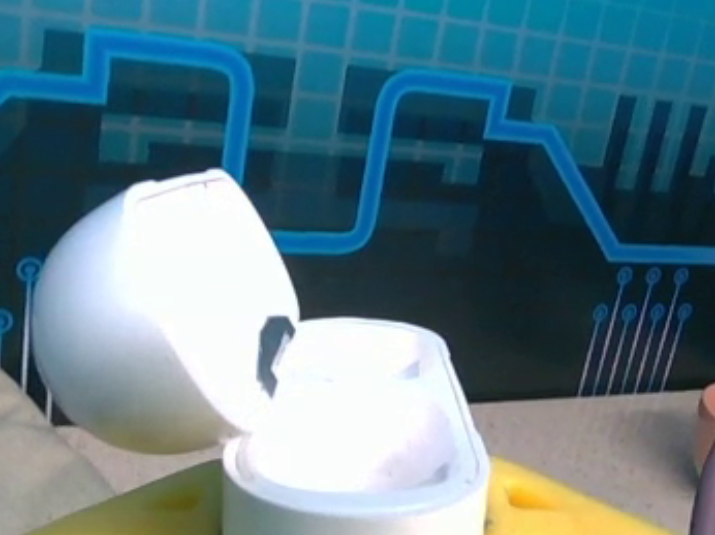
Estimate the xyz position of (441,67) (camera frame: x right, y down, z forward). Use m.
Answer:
(0.066, -0.158, 0.628)

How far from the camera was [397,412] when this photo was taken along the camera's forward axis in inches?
2.85

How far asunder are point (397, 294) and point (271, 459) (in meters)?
0.622

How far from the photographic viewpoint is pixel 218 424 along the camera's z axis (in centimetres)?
6.6

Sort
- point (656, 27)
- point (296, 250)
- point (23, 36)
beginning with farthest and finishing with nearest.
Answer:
1. point (656, 27)
2. point (296, 250)
3. point (23, 36)

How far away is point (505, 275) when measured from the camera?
727 mm

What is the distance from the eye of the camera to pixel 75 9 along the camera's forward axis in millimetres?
510

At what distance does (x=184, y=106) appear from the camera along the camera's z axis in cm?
56.1

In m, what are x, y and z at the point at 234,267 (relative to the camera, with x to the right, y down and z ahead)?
(-0.012, 0.000, 0.080)

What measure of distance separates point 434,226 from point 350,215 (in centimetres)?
8.0

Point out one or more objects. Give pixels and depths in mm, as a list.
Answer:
- white charging case (350,525): 57 mm

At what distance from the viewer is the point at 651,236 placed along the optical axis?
0.780m

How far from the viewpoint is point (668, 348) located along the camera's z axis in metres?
0.845

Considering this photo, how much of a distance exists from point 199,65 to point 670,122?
440 mm

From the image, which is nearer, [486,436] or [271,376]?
[271,376]

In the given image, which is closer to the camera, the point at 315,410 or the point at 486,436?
the point at 315,410

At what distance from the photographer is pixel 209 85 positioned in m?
0.562

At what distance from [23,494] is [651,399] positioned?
0.602m
